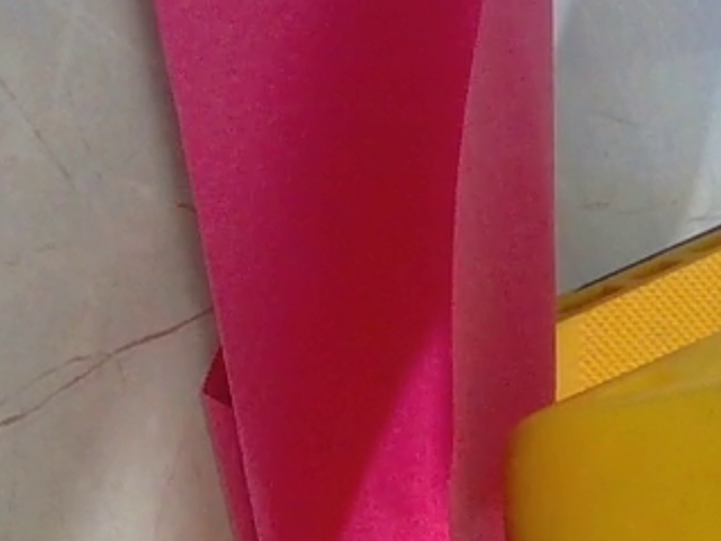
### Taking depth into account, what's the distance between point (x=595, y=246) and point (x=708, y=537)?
Looks like 97 mm.

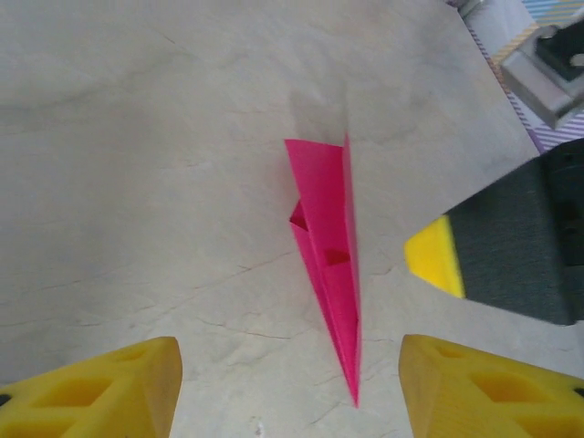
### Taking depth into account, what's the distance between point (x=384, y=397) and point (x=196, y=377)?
Looks like 131 mm.

